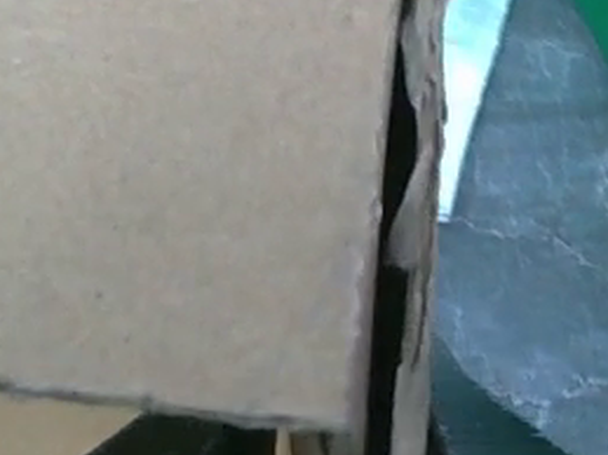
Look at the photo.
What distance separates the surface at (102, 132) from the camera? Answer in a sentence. Its depth is about 95 mm.
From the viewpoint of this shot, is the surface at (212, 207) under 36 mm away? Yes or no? No
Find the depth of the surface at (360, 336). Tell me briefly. Roughly 83 mm.
